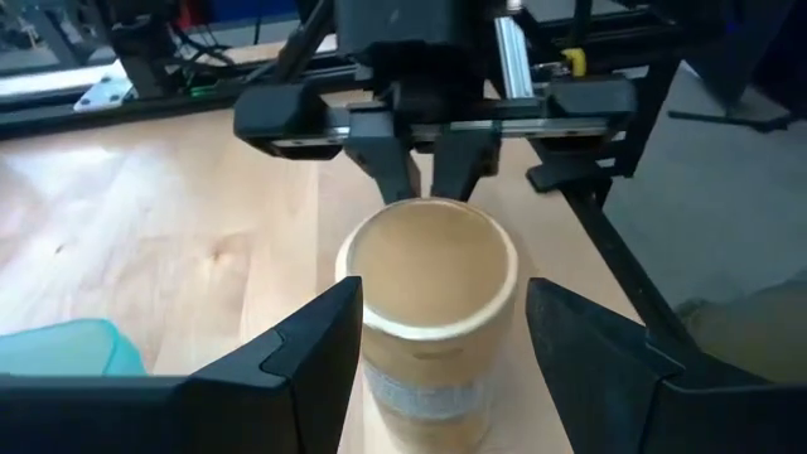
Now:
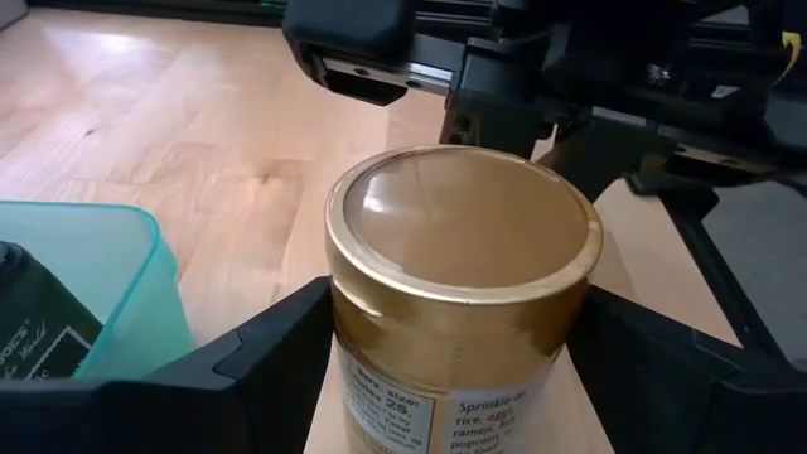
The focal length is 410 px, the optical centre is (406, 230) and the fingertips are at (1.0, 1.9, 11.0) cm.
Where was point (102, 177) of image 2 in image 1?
[76, 288]
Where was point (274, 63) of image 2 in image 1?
[214, 146]
